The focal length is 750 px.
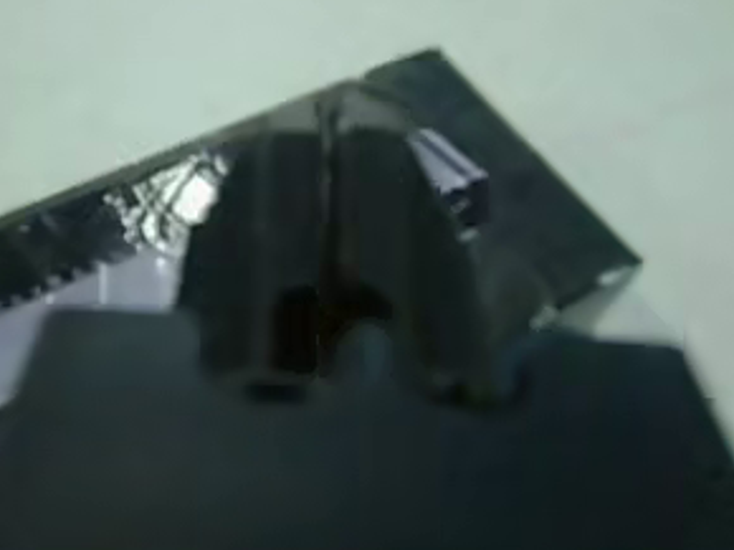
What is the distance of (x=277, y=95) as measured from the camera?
6.70 inches

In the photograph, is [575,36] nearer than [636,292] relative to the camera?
No

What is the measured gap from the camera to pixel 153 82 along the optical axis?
6.60 inches

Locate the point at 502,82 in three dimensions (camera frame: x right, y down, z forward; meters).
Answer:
(0.033, -0.047, 0.179)

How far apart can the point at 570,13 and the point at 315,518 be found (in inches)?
7.00

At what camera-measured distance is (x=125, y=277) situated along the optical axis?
11.2 cm

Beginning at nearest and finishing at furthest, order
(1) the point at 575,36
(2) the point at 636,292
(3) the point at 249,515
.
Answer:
(3) the point at 249,515 → (2) the point at 636,292 → (1) the point at 575,36

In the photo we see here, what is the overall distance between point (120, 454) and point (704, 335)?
13.0 centimetres

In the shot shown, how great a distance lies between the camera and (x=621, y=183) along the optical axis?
0.550 ft

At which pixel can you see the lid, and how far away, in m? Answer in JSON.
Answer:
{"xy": [56, 272], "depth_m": 0.111}

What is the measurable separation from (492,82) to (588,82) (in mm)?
24

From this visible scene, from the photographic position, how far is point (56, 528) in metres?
0.046

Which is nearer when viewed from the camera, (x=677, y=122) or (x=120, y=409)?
(x=120, y=409)

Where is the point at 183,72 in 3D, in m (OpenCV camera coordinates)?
(-0.043, -0.048, 0.170)

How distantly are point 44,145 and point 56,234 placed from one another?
51mm

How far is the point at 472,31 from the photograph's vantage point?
18.7cm

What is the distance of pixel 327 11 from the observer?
0.607ft

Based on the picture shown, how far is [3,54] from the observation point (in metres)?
0.167
